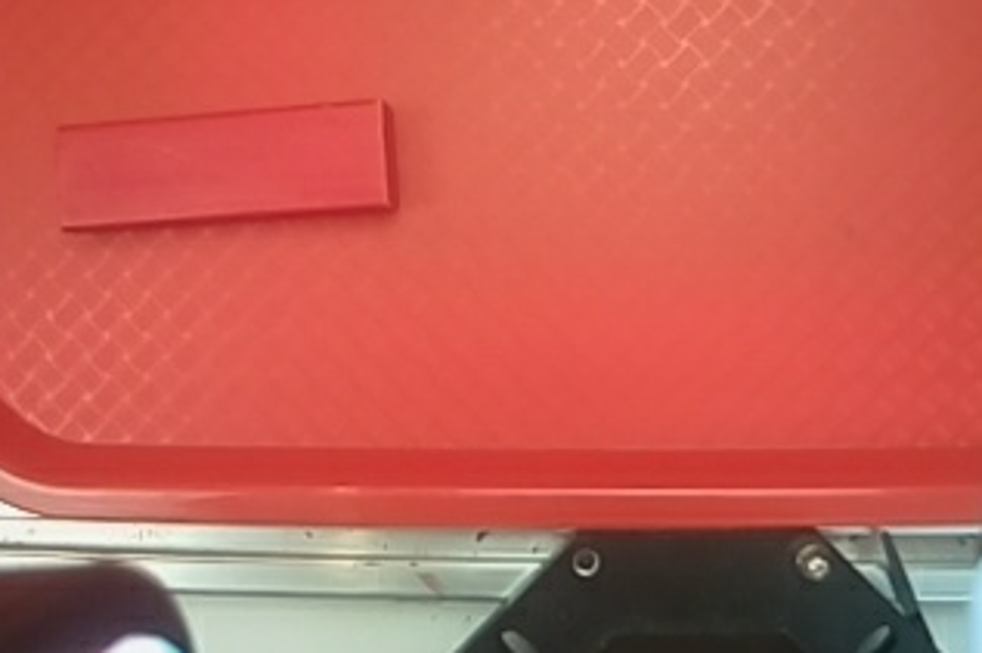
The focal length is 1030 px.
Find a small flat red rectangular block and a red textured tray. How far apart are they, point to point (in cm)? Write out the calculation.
Small flat red rectangular block: pixel (224, 165), depth: about 27.6 cm
Red textured tray: pixel (899, 341), depth: about 28.3 cm
Offset across the image: about 19.1 cm
Depth offset = 28.3 - 27.6 = 0.7 cm
Total distance = sqrt(offset across the image^2 + depth offset^2) = sqrt(19.1^2 + 0.7^2) = 19.1 cm
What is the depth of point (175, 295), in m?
0.28
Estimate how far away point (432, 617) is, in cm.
28.1
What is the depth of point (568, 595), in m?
0.27
